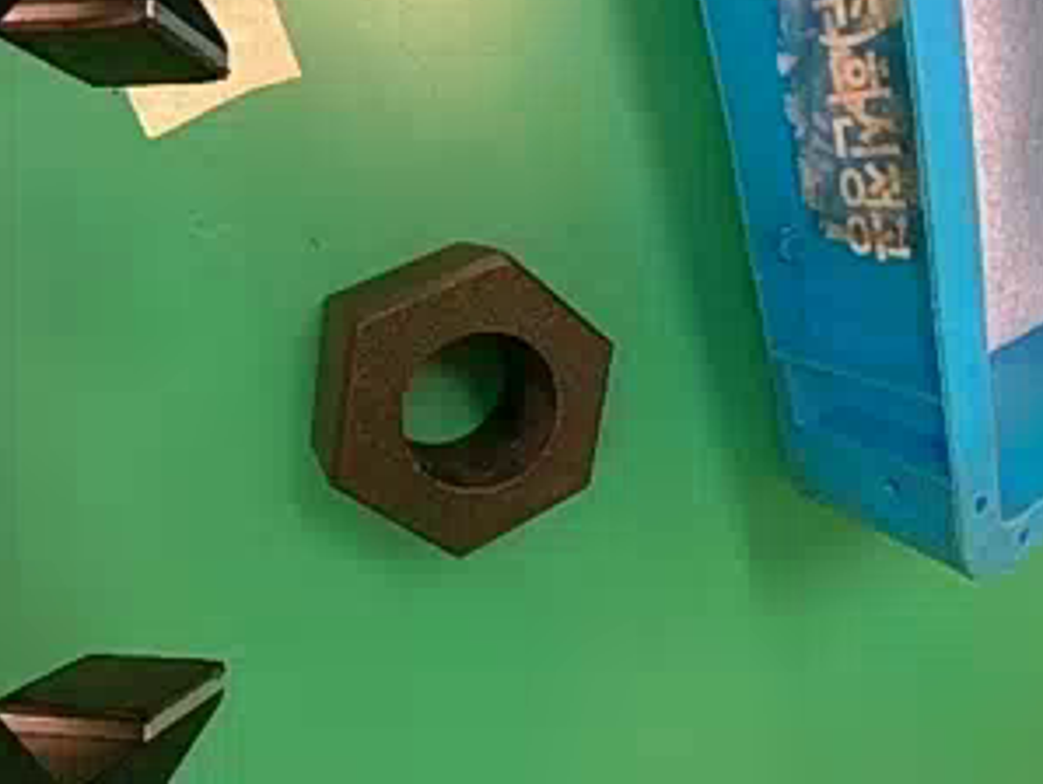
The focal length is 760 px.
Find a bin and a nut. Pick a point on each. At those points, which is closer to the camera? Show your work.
Bin: pixel (953, 292), depth ~ 24.0 cm
Nut: pixel (379, 372), depth ~ 21.7 cm
Comparison: 21.7 < 24.0
Closer to the camera: nut
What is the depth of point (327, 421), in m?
0.229
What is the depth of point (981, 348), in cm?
25.1
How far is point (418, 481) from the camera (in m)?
0.230
